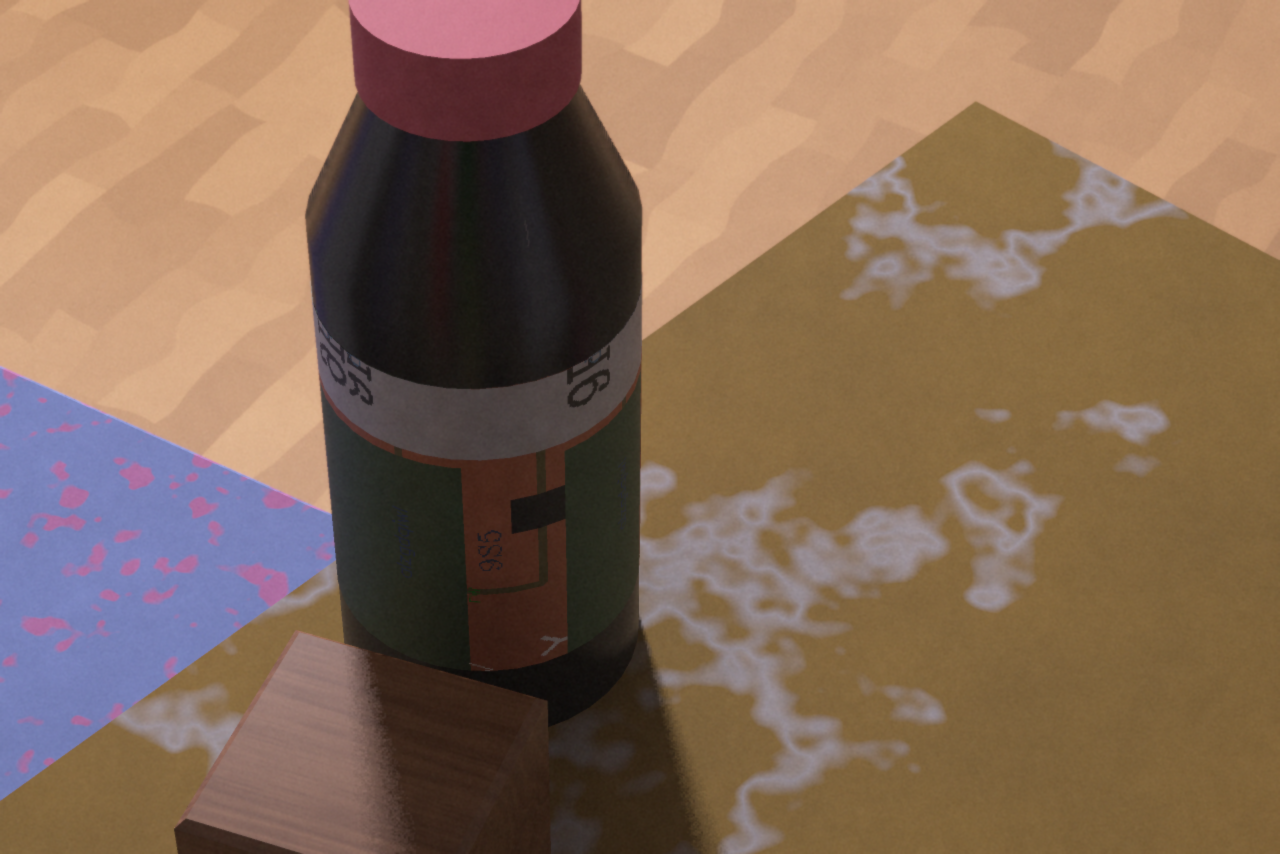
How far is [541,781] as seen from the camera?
16.08 inches

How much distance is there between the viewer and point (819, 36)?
2.149 meters

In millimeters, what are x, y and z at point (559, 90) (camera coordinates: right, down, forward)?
(-10, -43, 379)

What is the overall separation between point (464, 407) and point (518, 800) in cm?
5.4

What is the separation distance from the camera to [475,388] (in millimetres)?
395

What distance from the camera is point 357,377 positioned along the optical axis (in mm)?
402

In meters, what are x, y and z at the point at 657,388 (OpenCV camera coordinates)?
(0.003, -0.007, 0.501)

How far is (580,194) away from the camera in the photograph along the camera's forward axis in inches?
15.28

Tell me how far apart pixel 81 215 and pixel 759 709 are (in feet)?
5.272

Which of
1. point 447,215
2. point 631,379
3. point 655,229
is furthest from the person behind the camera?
point 655,229

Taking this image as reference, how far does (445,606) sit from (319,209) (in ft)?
0.210

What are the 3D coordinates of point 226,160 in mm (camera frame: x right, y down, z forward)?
(-286, -185, 2039)

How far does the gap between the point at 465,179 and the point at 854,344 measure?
0.143 metres

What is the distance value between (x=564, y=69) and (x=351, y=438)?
6.6cm

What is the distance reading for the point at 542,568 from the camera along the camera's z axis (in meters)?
0.421

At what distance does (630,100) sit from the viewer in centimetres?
209.2

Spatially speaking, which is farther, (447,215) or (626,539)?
(626,539)

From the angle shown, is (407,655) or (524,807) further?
(407,655)

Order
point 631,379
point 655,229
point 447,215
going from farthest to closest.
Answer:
point 655,229 > point 631,379 > point 447,215

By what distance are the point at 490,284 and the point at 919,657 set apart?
0.109 m

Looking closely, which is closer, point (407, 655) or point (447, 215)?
point (447, 215)

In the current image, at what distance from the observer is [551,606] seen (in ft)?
1.403

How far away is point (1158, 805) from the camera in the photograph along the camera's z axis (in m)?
0.435
